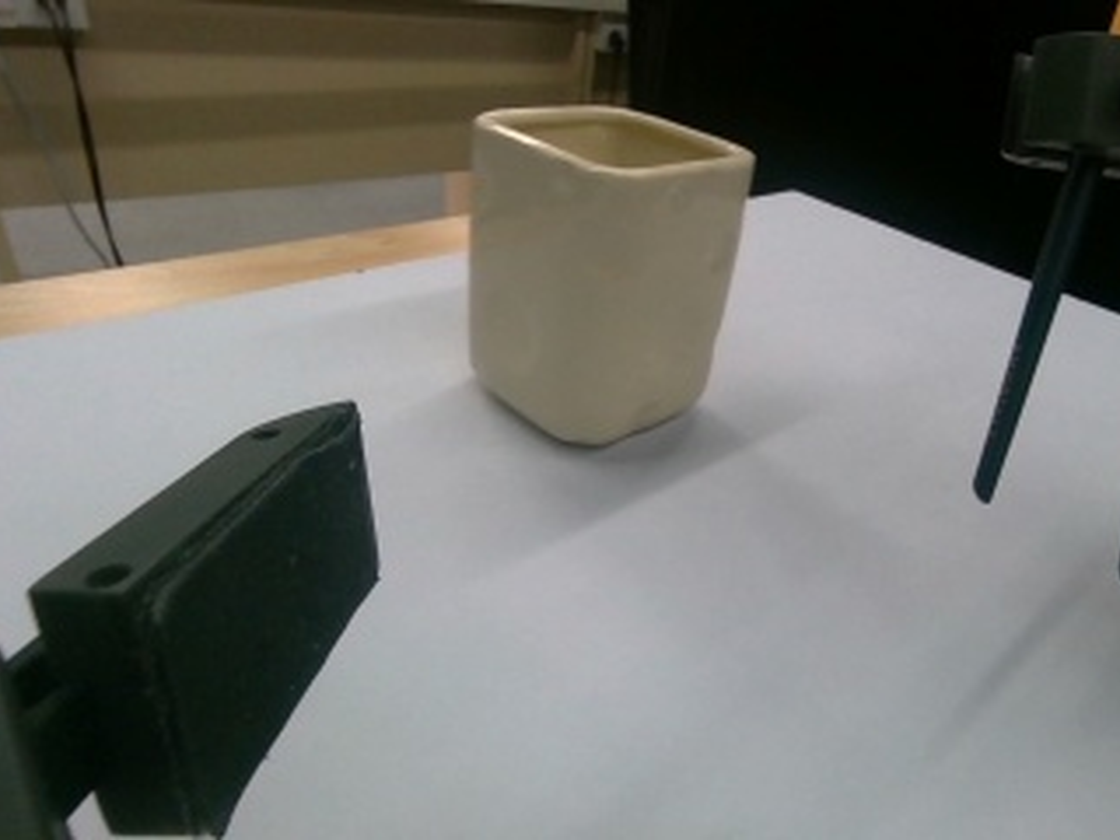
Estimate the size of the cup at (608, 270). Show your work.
Real size ≈ 13.6 cm
Edge pixels: (603, 443), (613, 111)
Size in the image = √((613 - 603)² + (443 - 111)²) = 332 px
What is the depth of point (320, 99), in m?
1.456
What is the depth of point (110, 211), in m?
1.298
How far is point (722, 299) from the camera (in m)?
0.296
